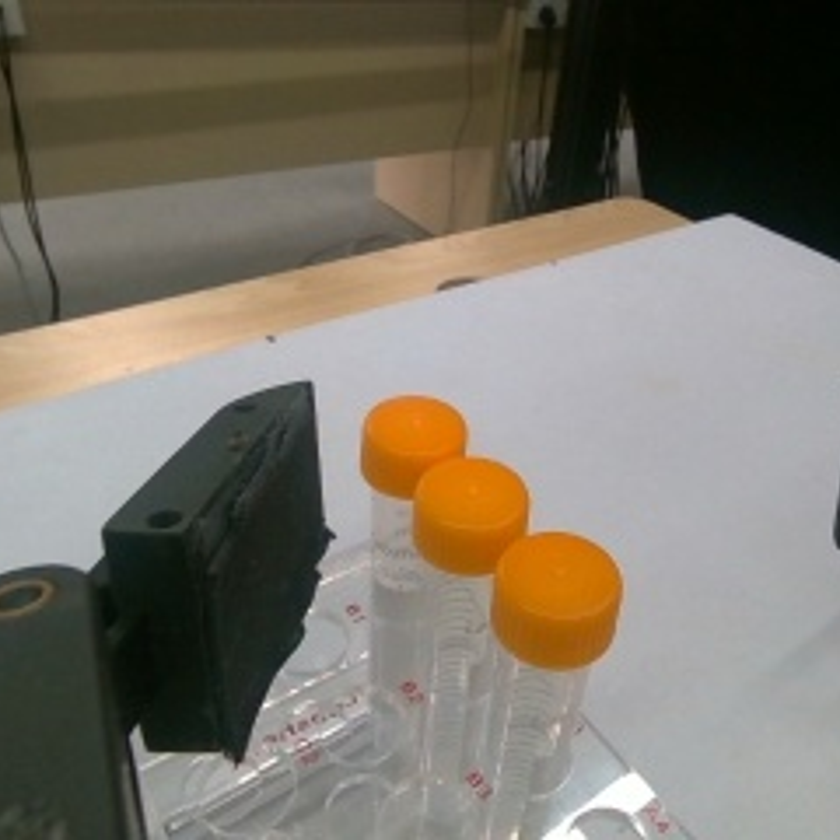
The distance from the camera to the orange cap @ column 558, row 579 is 12.2 centimetres.
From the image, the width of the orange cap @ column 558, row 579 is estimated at 1.9 centimetres.
